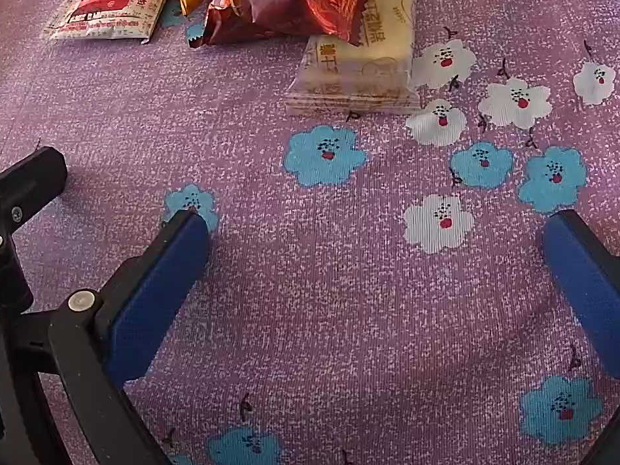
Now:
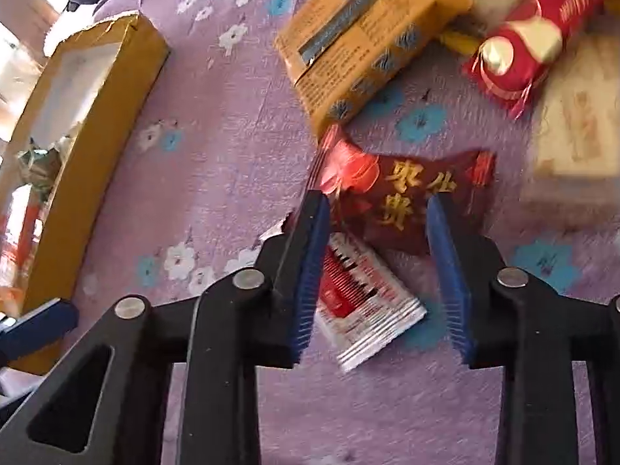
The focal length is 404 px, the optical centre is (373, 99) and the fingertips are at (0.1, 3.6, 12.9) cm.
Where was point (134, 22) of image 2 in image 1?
out of view
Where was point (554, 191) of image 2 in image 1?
[334, 75]
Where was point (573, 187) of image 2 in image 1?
[354, 71]
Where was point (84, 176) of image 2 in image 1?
out of view
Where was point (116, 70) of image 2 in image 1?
out of view
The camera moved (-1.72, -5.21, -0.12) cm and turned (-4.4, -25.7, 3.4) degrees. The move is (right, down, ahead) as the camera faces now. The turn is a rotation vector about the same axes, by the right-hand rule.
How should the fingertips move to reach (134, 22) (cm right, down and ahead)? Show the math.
Match in image 1: out of view, so can't triangulate
Depth ≈ 27.8 cm
Right of the camera ≈ -19.2 cm
Down from the camera ≈ -6.1 cm
Offset = (right, down, depth) − fingertips = (-19.2, -6.1, 27.8) − (0.1, 3.6, 12.9) = (-19.3, -9.7, 14.9) cm
Between the fingers? no
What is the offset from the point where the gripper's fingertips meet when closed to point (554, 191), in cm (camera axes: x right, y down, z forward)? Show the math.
Match in image 1: (334, 75)
Lens distortion: large, but it mostly cancels out here
Without the rotation = (334, 75) rotated by (4.4, 25.7, -3.4) degrees = (519, 38)
Shift in y = 38 − 191 = -153 px
Pixels from centre = 38 − 99 = -61 px
Depth = (focal length × move down − pixels from centre × move ahead) / shift = (404 × (-5.21) − (-61) × (-0.12)) / (-153) = (-2104.84 − 7.32) / (-153) = -2112.16 / (-153) = 13.8 cm
Right of the camera ≈ 6.8 cm
Down from the camera ≈ 3.5 cm
Offset = (right, down, depth) − fingertips = (6.8, 3.5, 13.8) − (0.1, 3.6, 12.9) = (6.7, -0.1, 0.9) cm
Between the fingers? no
